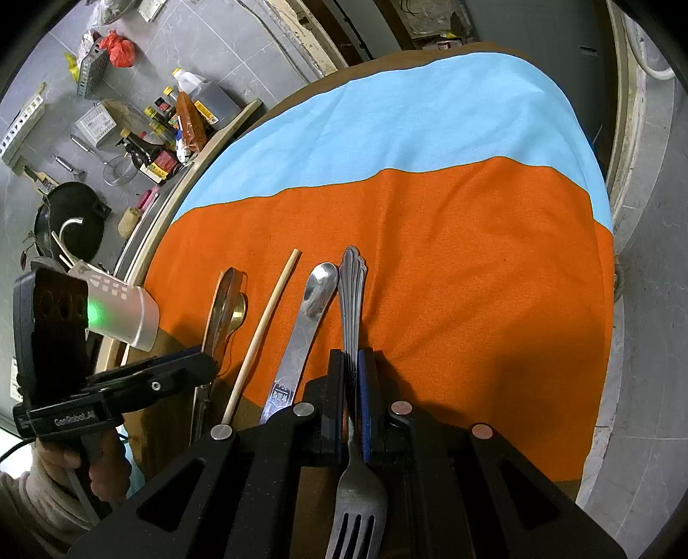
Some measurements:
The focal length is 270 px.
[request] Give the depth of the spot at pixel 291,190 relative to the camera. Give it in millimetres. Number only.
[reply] 202
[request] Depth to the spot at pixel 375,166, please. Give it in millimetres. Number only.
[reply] 162
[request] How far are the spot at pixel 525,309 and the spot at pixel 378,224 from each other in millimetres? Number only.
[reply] 89
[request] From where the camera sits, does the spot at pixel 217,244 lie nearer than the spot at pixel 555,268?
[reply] no
